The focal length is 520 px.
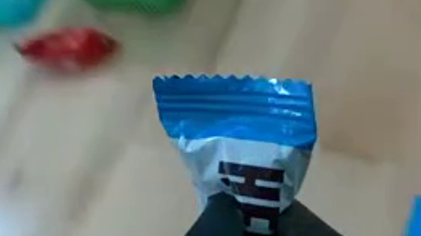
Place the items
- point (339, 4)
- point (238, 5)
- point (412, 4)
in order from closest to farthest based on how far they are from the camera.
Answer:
1. point (412, 4)
2. point (339, 4)
3. point (238, 5)

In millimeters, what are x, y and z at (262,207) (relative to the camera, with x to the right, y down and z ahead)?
(10, 17, 96)

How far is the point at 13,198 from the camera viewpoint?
369mm

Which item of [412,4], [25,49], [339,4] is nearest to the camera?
[412,4]

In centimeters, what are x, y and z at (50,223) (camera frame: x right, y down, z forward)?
(-10.6, 7.0, 34.3)

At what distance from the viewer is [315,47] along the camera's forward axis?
0.339 metres

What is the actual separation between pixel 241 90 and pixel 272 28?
26.5cm

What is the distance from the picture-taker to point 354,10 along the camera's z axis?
344 mm

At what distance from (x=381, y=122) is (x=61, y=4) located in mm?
318

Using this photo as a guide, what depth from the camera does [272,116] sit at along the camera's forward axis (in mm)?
103

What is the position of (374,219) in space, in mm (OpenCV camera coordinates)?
(84, 52, 264)

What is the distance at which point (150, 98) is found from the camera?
14.60 inches

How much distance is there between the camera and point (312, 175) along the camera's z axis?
0.290 m

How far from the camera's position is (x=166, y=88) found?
110 mm

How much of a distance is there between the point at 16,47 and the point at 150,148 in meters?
0.161

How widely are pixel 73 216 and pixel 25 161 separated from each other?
74 millimetres

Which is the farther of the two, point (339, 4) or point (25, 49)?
point (25, 49)

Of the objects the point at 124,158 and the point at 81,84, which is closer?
the point at 124,158

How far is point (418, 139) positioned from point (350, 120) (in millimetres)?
38

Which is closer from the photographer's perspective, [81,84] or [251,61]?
[251,61]

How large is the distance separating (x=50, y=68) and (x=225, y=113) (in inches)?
14.11

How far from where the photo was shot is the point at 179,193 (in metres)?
0.318

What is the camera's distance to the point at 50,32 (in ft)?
1.379
